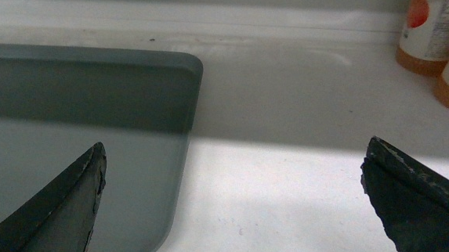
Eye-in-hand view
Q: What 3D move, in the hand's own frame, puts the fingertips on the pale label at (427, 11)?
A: Right: 23.4 cm, down: 3.5 cm, forward: 25.9 cm
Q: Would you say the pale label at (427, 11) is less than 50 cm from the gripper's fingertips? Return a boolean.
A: True
